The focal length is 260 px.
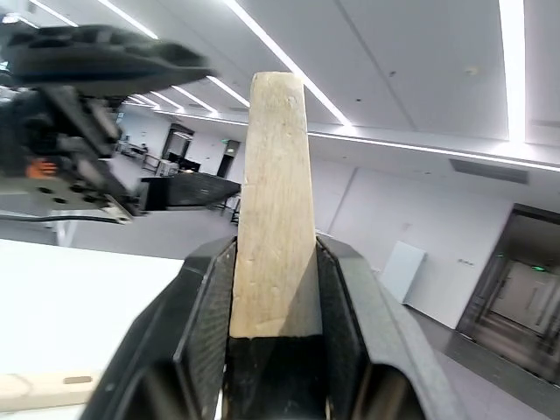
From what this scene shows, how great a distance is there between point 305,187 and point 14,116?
15.7 centimetres

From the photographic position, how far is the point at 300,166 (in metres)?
0.10

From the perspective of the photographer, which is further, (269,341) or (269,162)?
(269,162)

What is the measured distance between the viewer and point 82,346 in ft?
1.28

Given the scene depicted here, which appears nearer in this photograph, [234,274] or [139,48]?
[234,274]

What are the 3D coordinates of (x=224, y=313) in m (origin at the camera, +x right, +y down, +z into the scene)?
(-0.014, 0.023, 0.070)

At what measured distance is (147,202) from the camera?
181mm

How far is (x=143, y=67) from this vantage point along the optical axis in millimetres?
121

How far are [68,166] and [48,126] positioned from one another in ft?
0.07

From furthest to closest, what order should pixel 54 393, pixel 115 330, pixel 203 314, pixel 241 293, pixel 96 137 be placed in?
pixel 115 330
pixel 54 393
pixel 96 137
pixel 241 293
pixel 203 314

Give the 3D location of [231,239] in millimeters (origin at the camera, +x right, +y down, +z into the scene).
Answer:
(-15, 4, 85)

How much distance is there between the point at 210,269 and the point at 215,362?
0.071 feet

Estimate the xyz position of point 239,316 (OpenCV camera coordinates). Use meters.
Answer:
(-0.011, 0.026, 0.075)

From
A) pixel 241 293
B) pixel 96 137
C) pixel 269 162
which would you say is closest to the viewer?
pixel 241 293

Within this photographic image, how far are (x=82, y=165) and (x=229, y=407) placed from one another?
5.85 inches

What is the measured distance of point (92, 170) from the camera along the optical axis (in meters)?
0.15

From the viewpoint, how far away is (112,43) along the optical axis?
0.12 m

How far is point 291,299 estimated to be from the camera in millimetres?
77

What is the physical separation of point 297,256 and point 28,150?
0.17 metres

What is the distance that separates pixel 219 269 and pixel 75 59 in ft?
0.41

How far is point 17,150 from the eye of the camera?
140 millimetres

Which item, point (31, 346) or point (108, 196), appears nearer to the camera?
point (108, 196)

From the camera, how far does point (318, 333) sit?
7.4 cm
